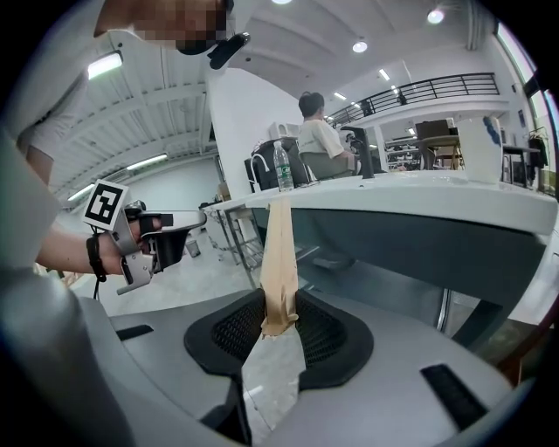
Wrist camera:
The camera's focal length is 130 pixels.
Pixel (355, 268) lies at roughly 48.9 cm from the camera.
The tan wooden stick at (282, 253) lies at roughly 12.1 cm from the camera.
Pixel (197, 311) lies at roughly 6.3 cm from the camera.
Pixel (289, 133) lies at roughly 252.1 cm from the camera.
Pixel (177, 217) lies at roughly 18.0 cm from the camera.
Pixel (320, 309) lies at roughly 7.2 cm from the camera.
